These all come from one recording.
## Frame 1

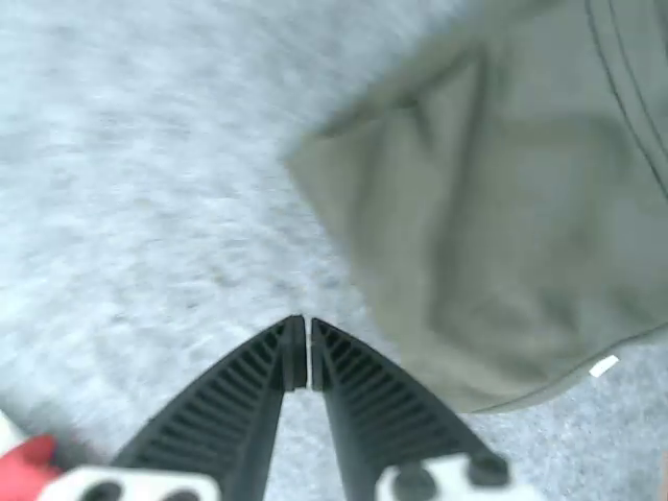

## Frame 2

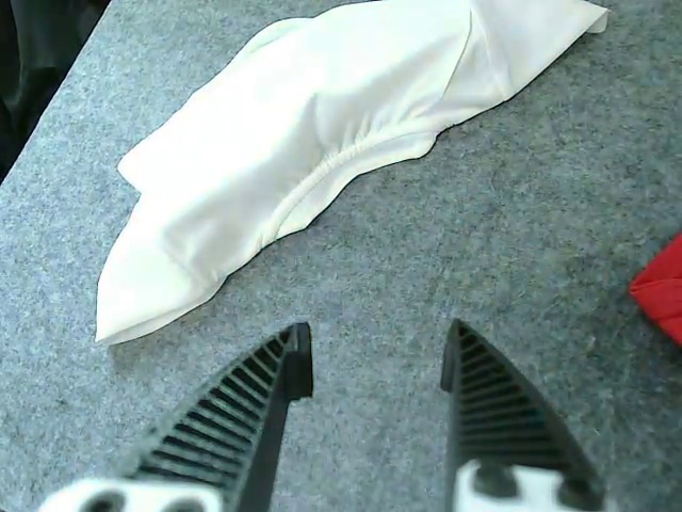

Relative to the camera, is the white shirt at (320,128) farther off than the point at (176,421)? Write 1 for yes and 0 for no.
1
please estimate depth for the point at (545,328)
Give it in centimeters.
Approx. 28.2 cm.
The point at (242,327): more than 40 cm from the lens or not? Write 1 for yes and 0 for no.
0
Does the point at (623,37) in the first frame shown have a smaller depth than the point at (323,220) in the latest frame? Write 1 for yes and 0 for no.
1
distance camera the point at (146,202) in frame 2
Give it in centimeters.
Approx. 30.3 cm.
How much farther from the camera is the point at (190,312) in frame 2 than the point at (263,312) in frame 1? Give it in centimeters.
9.6 cm.
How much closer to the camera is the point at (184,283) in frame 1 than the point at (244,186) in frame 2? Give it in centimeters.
6.8 cm.
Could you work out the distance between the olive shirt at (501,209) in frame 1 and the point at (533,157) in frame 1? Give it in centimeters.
Approx. 2.8 cm.
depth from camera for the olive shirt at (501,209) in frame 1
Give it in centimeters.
Approx. 22.5 cm.
